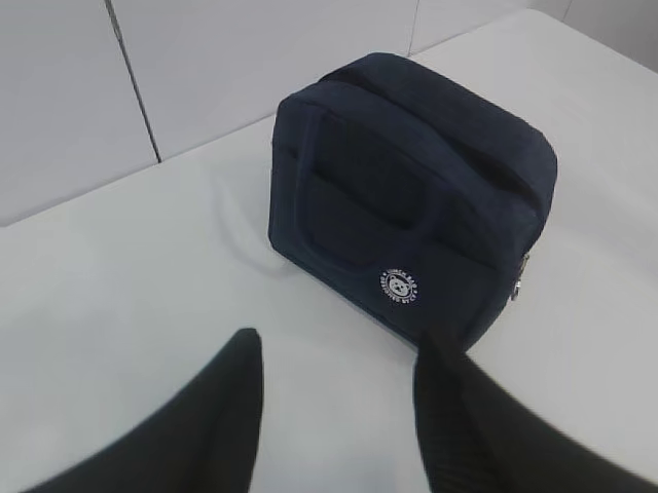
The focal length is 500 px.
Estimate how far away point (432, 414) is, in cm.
10.1
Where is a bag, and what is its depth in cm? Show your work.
Location: (412, 189)
Endpoints: (276, 125), (522, 261)
Size in pixels = √((522 − 276)² + (261 − 125)²) = 281 px
Real size ≈ 21.6 cm
Distance = focal length × real size / size in pixels = 500 × 21.6 / 281 = 38.4 cm
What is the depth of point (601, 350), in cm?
47.0
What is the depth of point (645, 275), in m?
0.525
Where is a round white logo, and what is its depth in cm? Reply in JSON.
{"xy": [398, 285], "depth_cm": 42.0}
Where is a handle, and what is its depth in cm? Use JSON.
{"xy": [409, 240], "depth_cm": 37.9}
